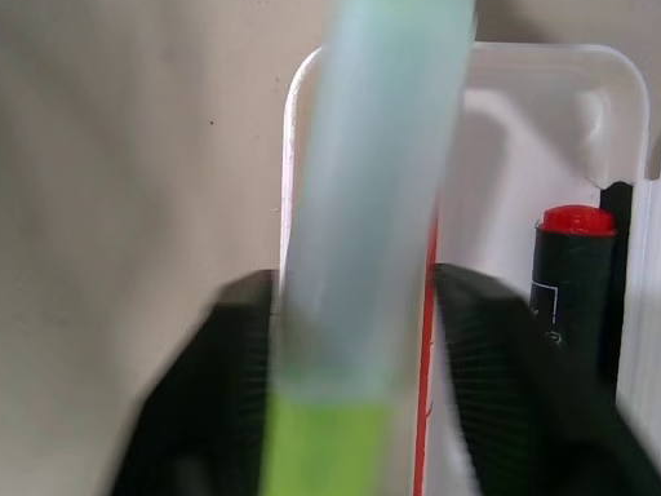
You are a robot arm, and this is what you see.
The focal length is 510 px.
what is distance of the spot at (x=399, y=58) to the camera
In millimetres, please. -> Maybe 84 millimetres.
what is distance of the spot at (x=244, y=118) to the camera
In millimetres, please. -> Maybe 143 millimetres.
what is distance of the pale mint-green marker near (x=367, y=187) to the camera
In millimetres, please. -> Maybe 88 millimetres.
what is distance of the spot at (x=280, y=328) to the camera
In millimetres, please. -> Maybe 96 millimetres.
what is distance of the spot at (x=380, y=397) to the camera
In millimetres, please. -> Maybe 97 millimetres.
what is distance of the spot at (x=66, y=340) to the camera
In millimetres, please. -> Maybe 151 millimetres.
